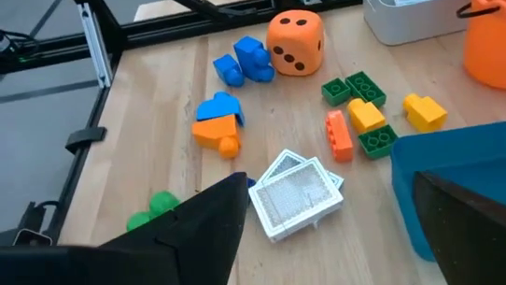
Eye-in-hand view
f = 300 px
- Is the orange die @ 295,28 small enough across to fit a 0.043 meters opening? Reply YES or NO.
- NO
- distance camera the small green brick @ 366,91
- 44.4 centimeters
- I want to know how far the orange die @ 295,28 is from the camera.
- 46.3 centimeters
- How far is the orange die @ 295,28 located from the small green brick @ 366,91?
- 14.5 centimeters
